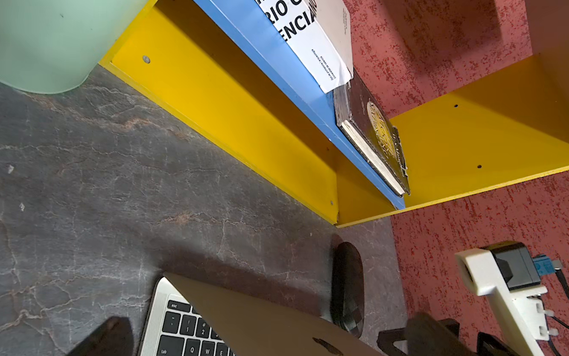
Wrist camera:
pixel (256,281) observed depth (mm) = 391
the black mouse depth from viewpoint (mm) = 526
